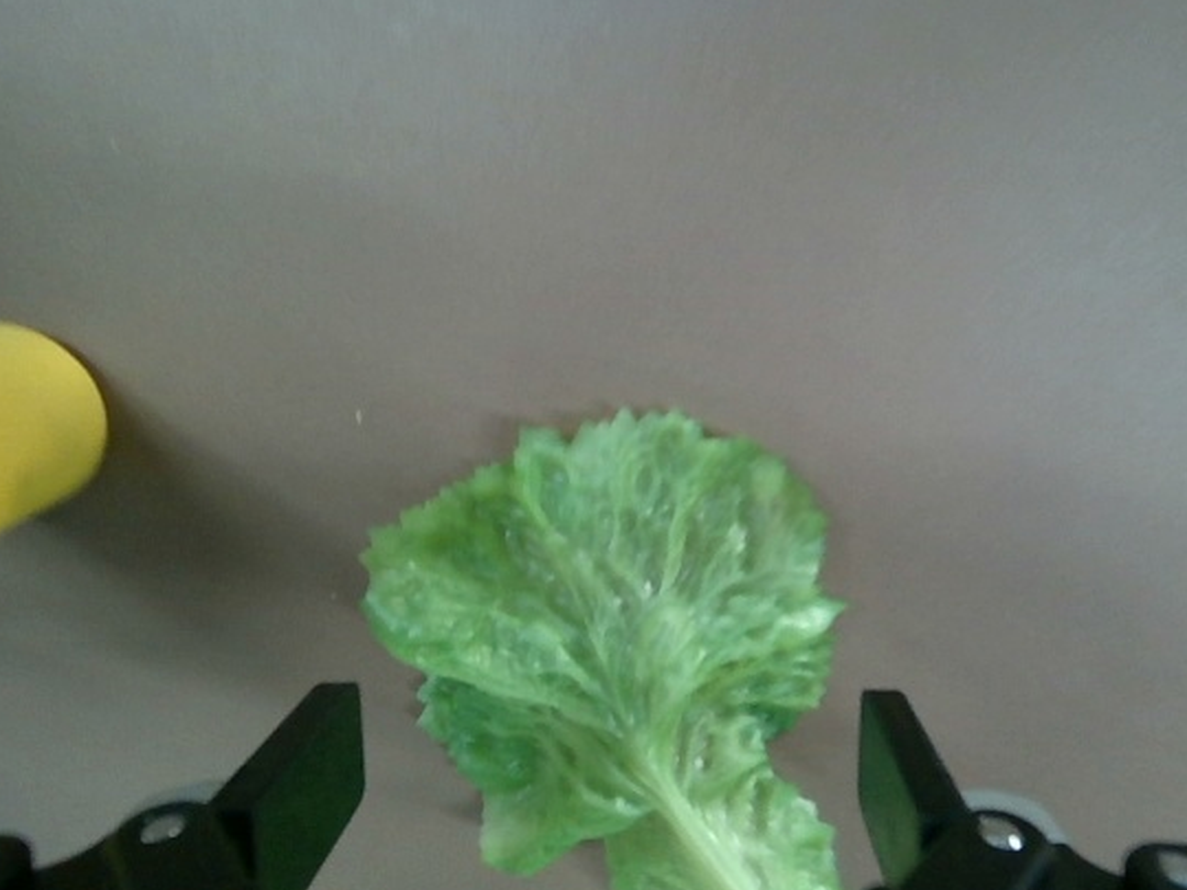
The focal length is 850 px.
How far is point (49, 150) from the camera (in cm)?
20.2
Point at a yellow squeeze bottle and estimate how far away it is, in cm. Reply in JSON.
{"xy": [36, 416], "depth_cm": 18.7}
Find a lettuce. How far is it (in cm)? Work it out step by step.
Position in the image: (612, 614)
Edge pixels: (602, 423), (602, 838)
Size in pixels = 838 − 423 = 415 px
Actual size ≈ 10.3 cm
Depth = focal length × actual size ÷ size in pixels = 850 × 10.3 ÷ 415 = 21.1 cm
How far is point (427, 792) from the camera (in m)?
0.234
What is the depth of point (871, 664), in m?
0.230
